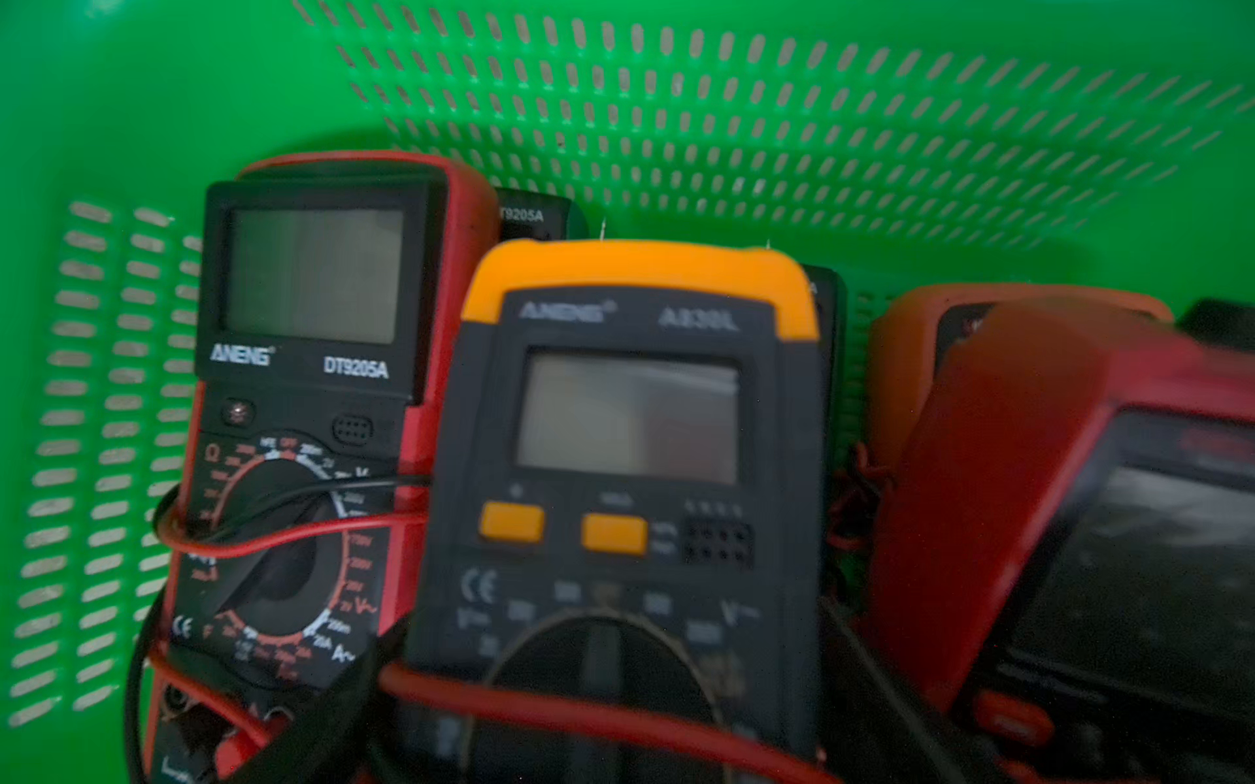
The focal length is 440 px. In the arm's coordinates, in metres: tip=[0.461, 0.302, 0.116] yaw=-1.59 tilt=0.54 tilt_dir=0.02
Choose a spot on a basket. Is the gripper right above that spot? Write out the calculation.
Basket: at (991, 140)
Spot straight below the gripper: (621, 640)
Gap right in the image ~ 0.103 m
Gap up in the image ~ 0.119 m
Image right, in the arm's axes = (cos(yaw), sin(yaw)) = (cos(-1.59), sin(-1.59)) = (-0.019, -1.000)
Image up, in the arm's axes = (-sin(yaw), cos(yaw)) = (1.000, -0.019)
Move = gap right * image right + gap up * image up = 0.103 * (-0.019, -1.000) + 0.119 * (1.000, -0.019) = (0.117, -0.105) m
Target = tip + move = (0.461, 0.302) + (0.117, -0.105) = (0.578, 0.197) m
Distance to move = sqrt(0.117**2 + (-0.105)**2) = 0.157 m
Lined up (within 0.02 m)? 0.157 >= 0.02, so no
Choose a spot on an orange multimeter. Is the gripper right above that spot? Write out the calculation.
Orange multimeter: at (935, 317)
Spot straight below the gripper: (621, 640)
Gap right in the image ~ 0.097 m
Gap up in the image ~ 0.076 m
Image right, in the arm's axes = (cos(yaw), sin(yaw)) = (cos(-1.59), sin(-1.59)) = (-0.019, -1.000)
Image up, in the arm's axes = (-sin(yaw), cos(yaw)) = (1.000, -0.019)
Move = gap right * image right + gap up * image up = 0.097 * (-0.019, -1.000) + 0.076 * (1.000, -0.019) = (0.074, -0.098) m
Target = tip + move = (0.461, 0.302) + (0.074, -0.098) = (0.535, 0.204) m
Distance to move = sqrt(0.074**2 + (-0.098)**2) = 0.123 m
Lined up (within 0.02 m)? 0.123 >= 0.02, so no
